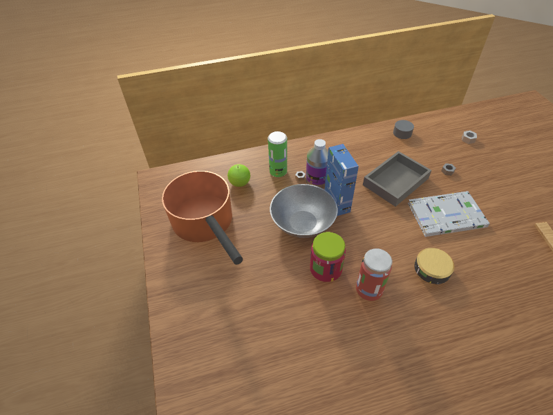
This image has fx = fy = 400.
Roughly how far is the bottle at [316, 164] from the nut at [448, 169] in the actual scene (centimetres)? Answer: 40.0
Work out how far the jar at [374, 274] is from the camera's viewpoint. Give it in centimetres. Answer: 83.1
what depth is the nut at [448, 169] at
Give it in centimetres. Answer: 116.4
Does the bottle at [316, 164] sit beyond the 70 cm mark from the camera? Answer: yes
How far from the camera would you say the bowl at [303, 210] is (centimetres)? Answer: 109.0
